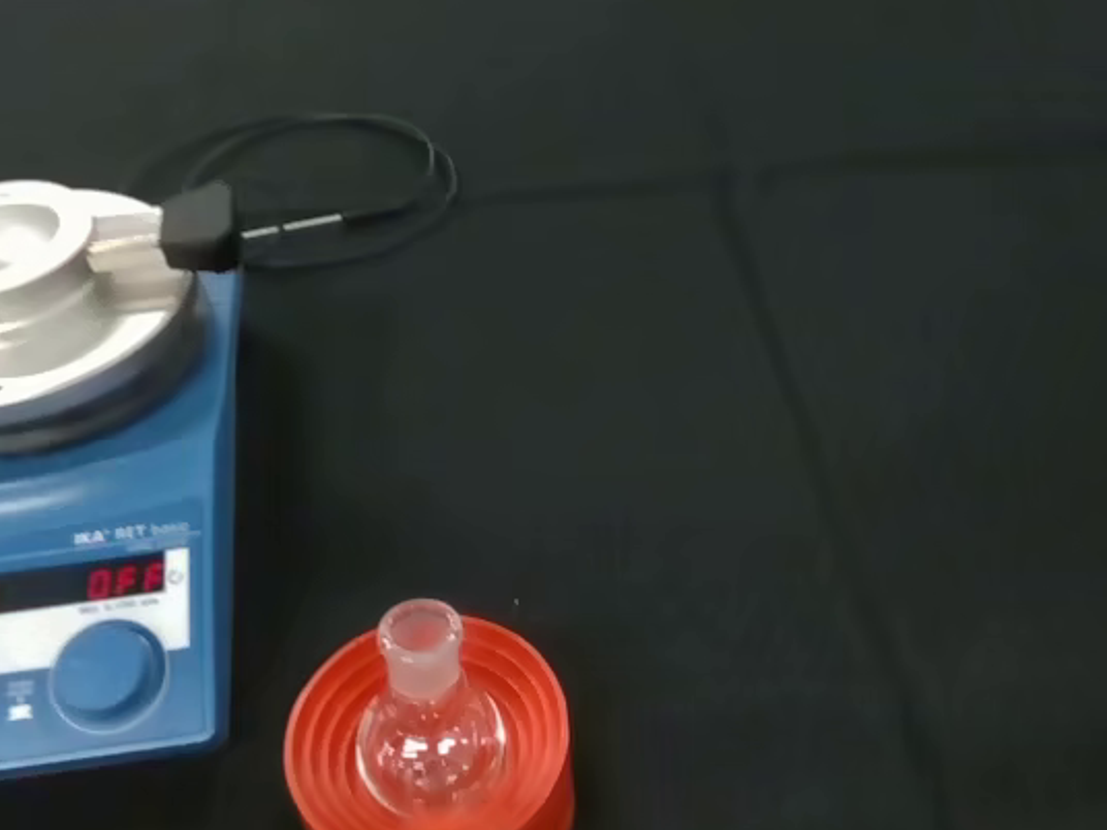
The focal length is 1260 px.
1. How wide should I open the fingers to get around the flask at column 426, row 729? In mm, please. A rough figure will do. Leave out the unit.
44
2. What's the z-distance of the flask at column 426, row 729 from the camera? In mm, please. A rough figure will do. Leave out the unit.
411
